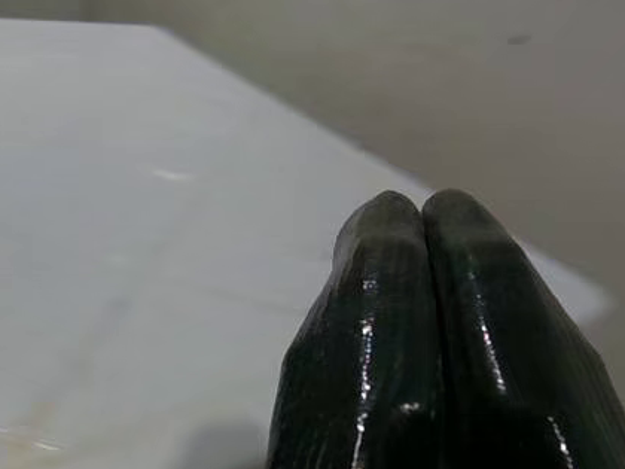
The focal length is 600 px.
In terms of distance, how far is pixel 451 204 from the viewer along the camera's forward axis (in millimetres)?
85

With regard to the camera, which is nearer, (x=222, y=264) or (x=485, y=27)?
(x=222, y=264)

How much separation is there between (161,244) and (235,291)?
0.214ft

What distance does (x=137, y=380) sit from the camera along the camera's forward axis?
23.8 centimetres

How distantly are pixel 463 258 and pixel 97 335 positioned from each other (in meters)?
0.221

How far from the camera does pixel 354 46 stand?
0.818 metres

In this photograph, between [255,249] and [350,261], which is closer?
[350,261]

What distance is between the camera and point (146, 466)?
0.202 meters

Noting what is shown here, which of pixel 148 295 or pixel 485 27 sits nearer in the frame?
pixel 148 295

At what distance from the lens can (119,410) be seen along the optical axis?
224mm

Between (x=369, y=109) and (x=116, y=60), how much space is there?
1.129 ft

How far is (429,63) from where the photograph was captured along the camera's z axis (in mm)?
755

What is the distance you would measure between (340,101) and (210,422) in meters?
0.689

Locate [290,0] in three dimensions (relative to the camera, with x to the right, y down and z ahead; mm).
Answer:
(-33, -357, 900)

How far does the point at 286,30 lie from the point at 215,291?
0.710 meters

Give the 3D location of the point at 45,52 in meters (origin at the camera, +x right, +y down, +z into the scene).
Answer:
(-0.377, -0.258, 0.868)

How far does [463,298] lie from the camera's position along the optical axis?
67mm

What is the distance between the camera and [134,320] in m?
0.274

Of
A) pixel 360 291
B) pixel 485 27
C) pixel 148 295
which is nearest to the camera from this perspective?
pixel 360 291

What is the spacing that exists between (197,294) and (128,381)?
68 millimetres

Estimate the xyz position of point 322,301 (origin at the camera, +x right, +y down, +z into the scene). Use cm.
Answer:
(0.1, 0.8, 7.1)

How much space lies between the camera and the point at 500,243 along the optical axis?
0.240 feet

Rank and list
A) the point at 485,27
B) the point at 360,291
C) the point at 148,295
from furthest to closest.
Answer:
the point at 485,27
the point at 148,295
the point at 360,291
